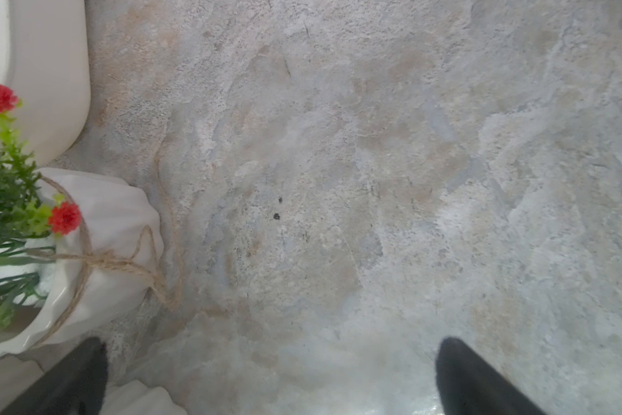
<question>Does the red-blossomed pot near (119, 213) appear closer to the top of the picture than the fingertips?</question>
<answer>Yes.</answer>
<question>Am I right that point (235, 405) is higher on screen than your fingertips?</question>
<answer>No.</answer>
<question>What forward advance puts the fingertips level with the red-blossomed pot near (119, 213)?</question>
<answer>Close to 11.4 cm.</answer>
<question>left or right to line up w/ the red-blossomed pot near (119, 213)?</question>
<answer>The answer is left.</answer>
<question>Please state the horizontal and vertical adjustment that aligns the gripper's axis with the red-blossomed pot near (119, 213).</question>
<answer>Shift 9.9 cm left and 3.4 cm down.</answer>
